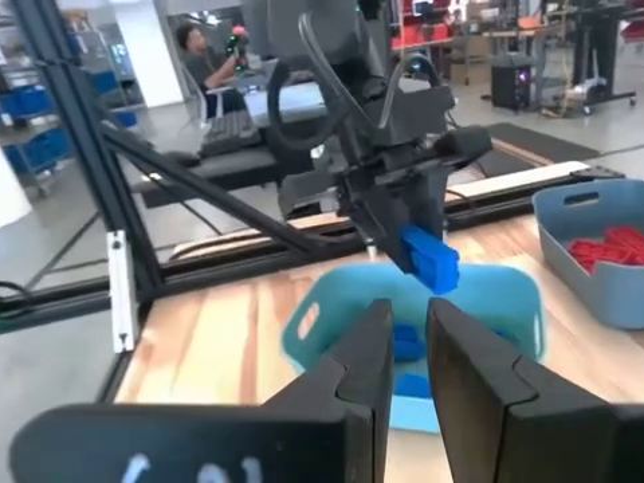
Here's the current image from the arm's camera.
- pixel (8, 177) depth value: 378.8 cm
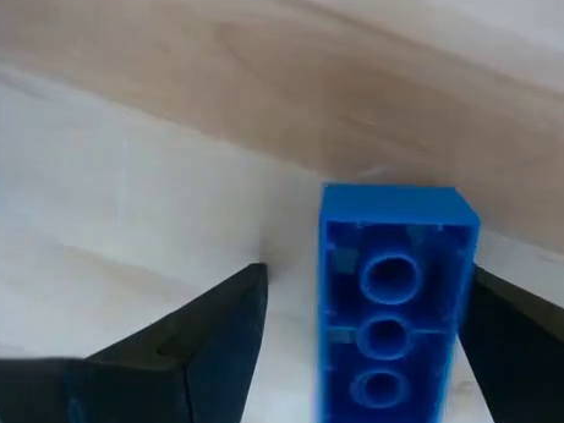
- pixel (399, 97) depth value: 9.2 cm
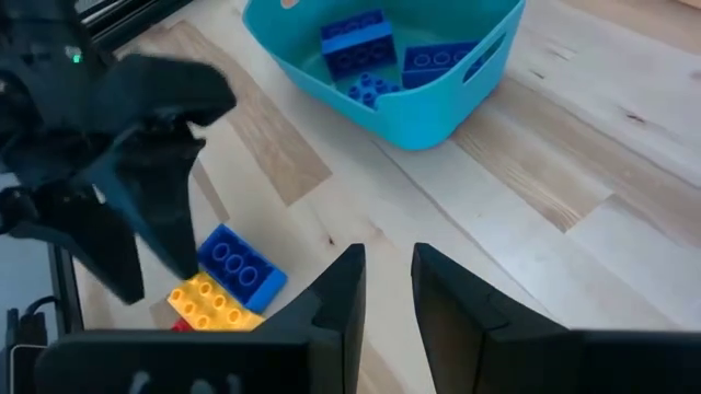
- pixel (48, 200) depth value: 20.7 cm
